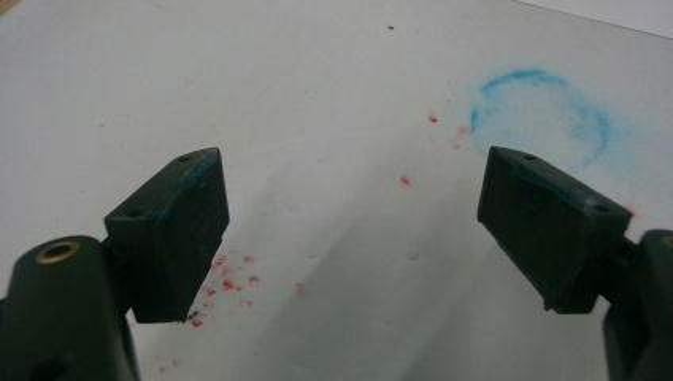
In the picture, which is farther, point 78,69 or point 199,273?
point 78,69

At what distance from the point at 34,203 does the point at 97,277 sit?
0.159 meters

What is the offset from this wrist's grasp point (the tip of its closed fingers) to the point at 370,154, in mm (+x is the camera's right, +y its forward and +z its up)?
(9, 31, 10)

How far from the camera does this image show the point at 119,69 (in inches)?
8.20

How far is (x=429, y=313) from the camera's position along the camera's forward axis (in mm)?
109

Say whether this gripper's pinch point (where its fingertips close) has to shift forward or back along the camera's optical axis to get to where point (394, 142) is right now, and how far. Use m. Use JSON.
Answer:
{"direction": "forward", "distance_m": 0.031}

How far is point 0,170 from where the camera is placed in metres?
0.193

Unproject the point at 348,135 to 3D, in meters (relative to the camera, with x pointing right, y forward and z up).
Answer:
(0.005, 0.146, 0.023)

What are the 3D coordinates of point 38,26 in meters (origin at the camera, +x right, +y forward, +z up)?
(-0.225, 0.259, 0.124)

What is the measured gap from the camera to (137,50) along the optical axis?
21.3 centimetres

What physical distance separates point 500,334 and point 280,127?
0.383 feet

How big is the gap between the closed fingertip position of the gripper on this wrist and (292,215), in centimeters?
3.8

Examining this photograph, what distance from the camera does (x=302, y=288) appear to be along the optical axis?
4.81 inches

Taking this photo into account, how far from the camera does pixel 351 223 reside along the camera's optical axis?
128 millimetres

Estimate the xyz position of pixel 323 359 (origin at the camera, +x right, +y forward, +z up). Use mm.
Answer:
(-4, 110, -54)

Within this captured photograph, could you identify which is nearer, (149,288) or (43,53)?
(149,288)

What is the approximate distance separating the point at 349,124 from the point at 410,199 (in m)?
0.043

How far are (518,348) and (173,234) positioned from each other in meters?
0.098

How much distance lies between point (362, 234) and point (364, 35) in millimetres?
102

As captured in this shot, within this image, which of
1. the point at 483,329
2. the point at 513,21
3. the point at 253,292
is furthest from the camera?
the point at 513,21

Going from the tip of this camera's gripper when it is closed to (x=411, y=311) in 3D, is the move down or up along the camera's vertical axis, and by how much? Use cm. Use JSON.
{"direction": "down", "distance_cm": 4.3}

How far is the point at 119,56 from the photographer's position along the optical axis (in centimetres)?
21.5

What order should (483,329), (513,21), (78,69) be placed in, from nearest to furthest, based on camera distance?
(483,329)
(513,21)
(78,69)

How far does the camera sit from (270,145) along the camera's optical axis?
0.503 feet

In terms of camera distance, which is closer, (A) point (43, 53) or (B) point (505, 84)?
(B) point (505, 84)

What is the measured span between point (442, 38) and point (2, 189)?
241 mm

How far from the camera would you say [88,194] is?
168 millimetres
